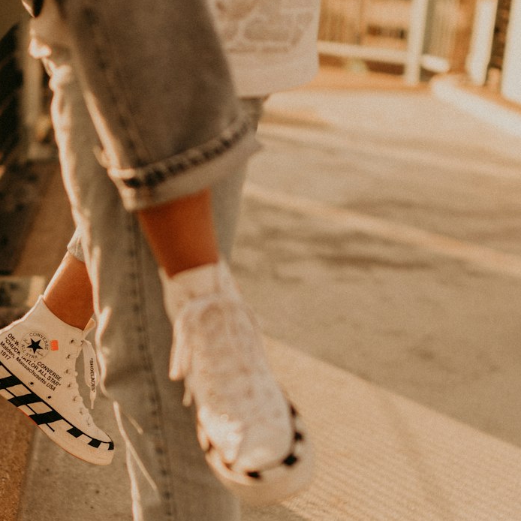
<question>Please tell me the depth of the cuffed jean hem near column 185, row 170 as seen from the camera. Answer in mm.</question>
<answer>1339 millimetres from the camera.</answer>
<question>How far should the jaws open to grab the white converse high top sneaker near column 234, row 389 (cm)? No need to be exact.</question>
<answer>9 centimetres wide.</answer>
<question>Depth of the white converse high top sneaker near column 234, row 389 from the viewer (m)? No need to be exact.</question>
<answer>Around 1.40 metres.</answer>
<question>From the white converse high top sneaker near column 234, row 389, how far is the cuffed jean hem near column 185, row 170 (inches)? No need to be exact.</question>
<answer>approx 9 inches</answer>
